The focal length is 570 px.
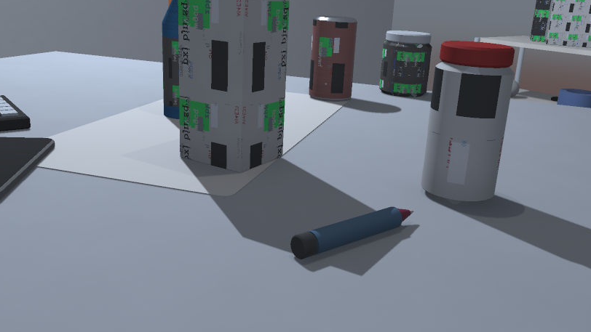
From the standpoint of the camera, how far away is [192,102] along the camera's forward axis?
533 millimetres

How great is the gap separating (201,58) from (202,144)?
0.08 metres

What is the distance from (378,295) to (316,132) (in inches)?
14.68

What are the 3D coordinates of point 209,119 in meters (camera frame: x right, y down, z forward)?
(-0.078, -0.043, 0.527)

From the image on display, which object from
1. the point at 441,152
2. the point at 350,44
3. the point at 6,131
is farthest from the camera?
the point at 350,44

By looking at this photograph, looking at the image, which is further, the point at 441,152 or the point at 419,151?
the point at 419,151

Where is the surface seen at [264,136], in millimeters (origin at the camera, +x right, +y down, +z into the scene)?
(-29, -28, 543)

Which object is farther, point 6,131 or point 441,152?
point 6,131

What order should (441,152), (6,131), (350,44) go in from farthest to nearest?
1. (350,44)
2. (6,131)
3. (441,152)

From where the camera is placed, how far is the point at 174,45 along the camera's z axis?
0.68m

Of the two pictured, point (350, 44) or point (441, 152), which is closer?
point (441, 152)

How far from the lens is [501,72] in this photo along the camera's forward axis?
0.44 metres

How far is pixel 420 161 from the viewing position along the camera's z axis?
0.59 metres

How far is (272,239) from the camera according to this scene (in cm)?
39.4

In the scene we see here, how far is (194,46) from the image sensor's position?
51.6 centimetres

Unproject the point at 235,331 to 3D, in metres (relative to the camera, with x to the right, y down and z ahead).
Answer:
(-0.030, 0.083, 0.289)

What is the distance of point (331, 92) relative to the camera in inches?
33.71

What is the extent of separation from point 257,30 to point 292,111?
0.947ft

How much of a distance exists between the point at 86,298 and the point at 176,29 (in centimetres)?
43.2

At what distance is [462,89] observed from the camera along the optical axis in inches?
17.47

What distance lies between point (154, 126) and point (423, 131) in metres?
0.33

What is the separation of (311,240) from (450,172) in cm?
15.9

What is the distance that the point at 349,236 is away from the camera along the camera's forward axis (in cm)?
38.3
